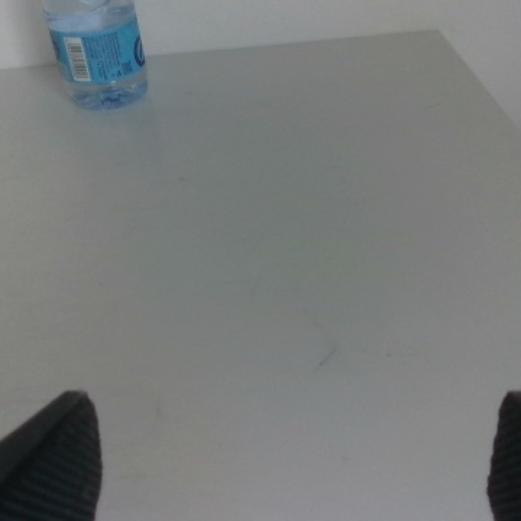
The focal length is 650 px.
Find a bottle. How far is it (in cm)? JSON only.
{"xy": [91, 23], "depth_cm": 48.3}
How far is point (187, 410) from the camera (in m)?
0.279
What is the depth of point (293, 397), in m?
0.280
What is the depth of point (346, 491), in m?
0.243
